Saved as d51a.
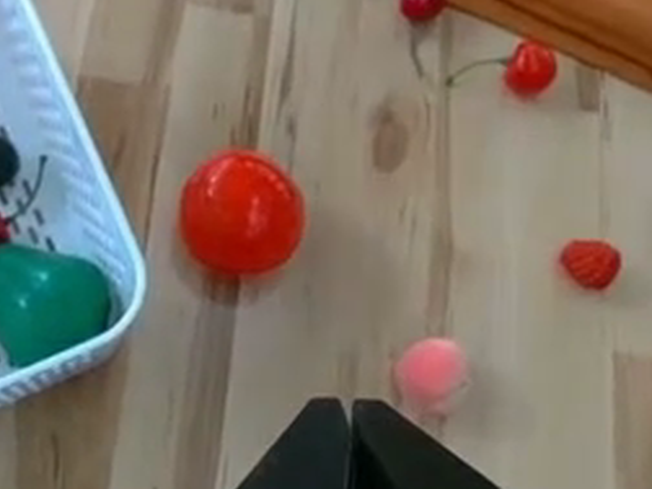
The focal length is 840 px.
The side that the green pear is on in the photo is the left.
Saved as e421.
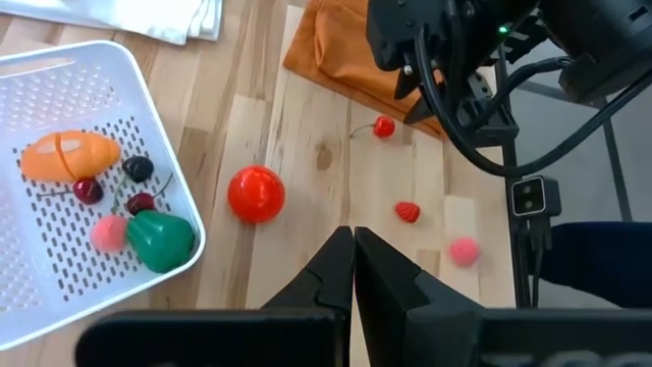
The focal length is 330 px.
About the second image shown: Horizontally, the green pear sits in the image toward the left.
